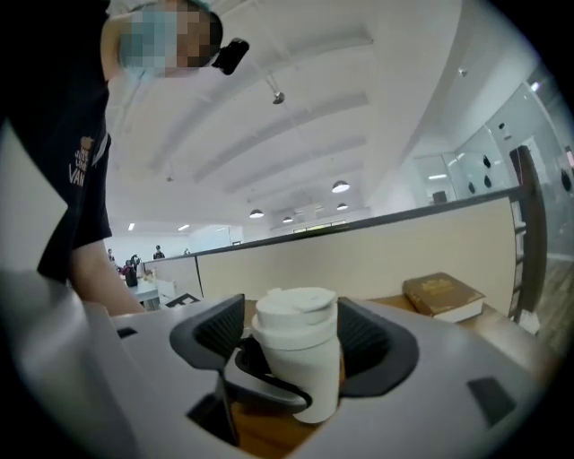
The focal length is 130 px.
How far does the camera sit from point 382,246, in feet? Point 382,246 sits about 1.3 ft away.
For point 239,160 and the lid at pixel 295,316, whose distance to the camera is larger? Point 239,160 is further away.
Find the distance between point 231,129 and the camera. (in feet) Estimated at 8.4 ft.
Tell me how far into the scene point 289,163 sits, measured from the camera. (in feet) It's 13.2 ft away.
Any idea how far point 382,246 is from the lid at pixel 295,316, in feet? It comes to 1.5 ft.
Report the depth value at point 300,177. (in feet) 15.6 ft from the camera.
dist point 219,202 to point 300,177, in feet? They're about 11.2 ft apart.
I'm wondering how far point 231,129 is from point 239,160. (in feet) I get 3.7 ft.
